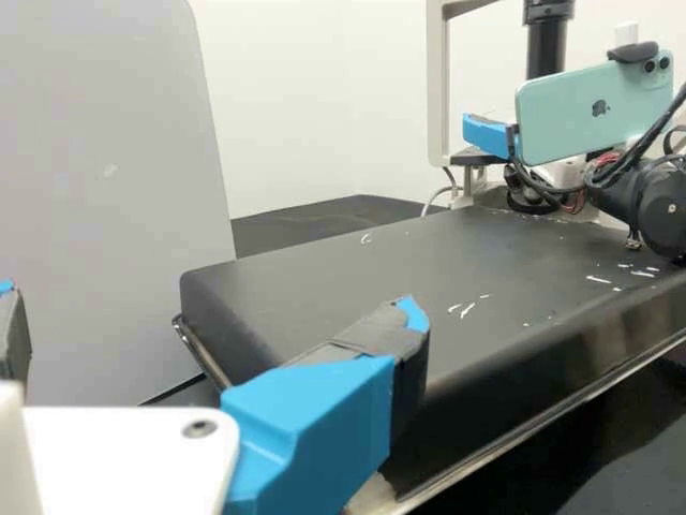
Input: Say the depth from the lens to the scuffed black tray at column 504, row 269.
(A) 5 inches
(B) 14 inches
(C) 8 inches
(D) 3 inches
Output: (B) 14 inches
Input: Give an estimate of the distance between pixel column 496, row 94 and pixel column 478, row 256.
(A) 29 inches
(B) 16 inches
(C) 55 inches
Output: (A) 29 inches
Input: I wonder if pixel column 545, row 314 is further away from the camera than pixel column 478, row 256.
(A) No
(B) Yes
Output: (A) No
